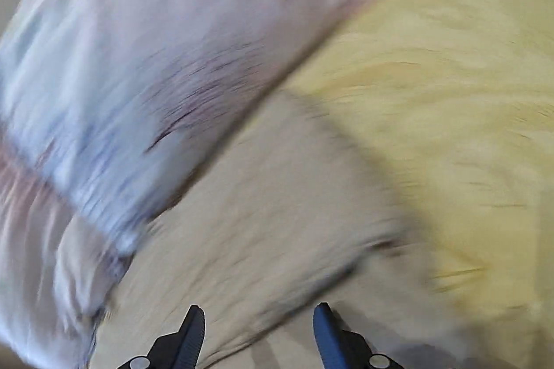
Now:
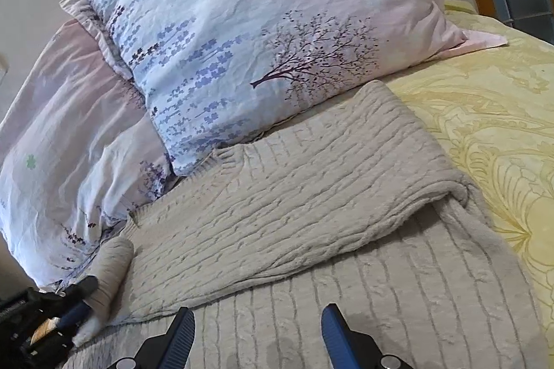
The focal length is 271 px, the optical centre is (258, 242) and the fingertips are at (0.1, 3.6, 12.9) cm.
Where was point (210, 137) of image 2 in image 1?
[138, 213]
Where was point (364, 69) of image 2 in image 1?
[253, 81]
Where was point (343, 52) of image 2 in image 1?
[222, 75]
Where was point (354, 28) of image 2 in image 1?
[224, 42]
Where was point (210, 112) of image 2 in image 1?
[125, 192]
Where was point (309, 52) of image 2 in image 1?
[188, 93]
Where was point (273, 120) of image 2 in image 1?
[185, 174]
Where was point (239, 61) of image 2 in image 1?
[124, 135]
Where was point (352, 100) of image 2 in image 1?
[255, 128]
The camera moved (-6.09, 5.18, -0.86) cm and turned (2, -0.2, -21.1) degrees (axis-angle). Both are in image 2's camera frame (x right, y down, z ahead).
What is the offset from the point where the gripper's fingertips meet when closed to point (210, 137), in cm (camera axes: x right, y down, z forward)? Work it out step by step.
Same point in image 1: (138, 213)
Lens distortion: too large to triangulate
Depth by eye ≈ 28.8 cm
Right of the camera ≈ -5.4 cm
Down from the camera ≈ -11.9 cm
Offset = (right, down, depth) − fingertips = (-5.4, -11.9, 28.8) − (0.1, 3.6, 12.9) = (-5.5, -15.5, 15.9) cm
Between the fingers? no
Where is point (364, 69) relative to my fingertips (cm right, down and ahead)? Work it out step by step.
Same point in image 1: (253, 81)
Lens distortion: too large to triangulate
Depth by eye ≈ 22.1 cm
Right of the camera ≈ 10.9 cm
Down from the camera ≈ -17.8 cm
Offset = (right, down, depth) − fingertips = (10.9, -17.8, 22.1) − (0.1, 3.6, 12.9) = (10.8, -21.4, 9.2) cm
Between the fingers? no
